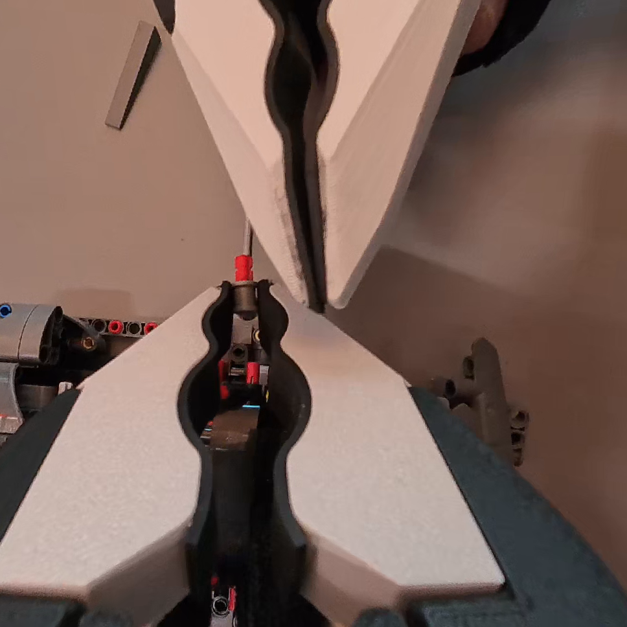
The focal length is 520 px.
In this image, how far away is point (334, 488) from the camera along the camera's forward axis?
2.95 inches

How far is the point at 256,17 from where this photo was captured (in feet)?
0.329

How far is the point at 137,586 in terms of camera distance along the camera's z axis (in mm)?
62

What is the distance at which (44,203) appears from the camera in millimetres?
235

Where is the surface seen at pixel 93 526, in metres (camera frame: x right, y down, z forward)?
(-0.030, 0.029, 0.065)

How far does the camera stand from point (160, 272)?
229 mm

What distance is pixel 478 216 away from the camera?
233 millimetres

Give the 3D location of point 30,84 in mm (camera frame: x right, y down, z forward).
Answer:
(-140, -110, 245)

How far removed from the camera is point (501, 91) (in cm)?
24.1

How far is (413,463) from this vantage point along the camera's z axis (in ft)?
0.266

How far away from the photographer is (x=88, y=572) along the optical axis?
0.059m
